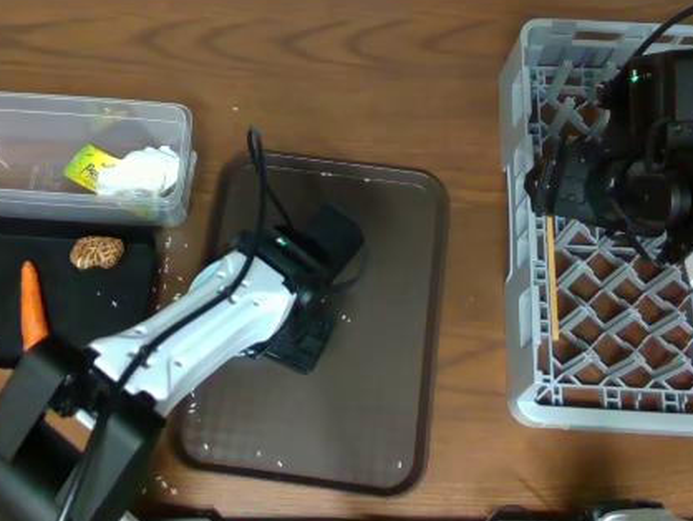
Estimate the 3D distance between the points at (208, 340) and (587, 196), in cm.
34.5
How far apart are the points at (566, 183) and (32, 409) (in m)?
0.452
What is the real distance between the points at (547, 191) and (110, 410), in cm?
41.7
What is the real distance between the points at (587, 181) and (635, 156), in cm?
4.9
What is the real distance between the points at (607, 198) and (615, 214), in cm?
1.5
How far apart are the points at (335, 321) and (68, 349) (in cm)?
36.9
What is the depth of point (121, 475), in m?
0.431
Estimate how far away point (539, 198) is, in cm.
66.5
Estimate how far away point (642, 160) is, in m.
0.578
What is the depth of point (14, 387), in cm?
44.8
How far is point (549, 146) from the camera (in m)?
0.660
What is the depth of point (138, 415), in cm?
44.1
